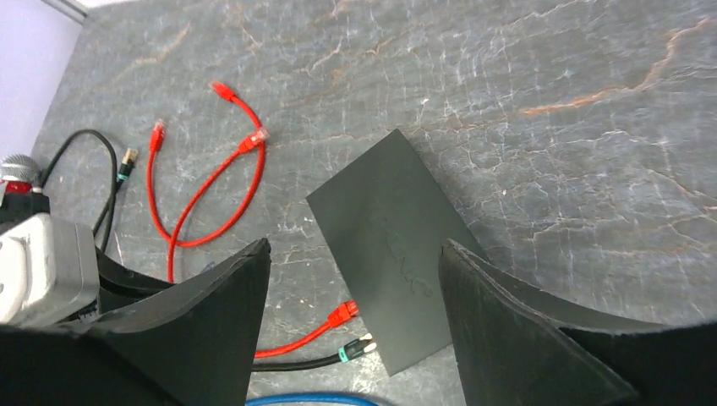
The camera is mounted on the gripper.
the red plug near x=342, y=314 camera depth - 287 mm
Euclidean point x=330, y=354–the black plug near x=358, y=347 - 42 mm
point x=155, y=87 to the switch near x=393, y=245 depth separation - 249 mm
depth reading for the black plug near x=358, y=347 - 271 mm
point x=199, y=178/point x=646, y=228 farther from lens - point x=199, y=178
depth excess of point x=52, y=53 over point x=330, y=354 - 414 mm
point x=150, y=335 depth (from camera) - 63 mm
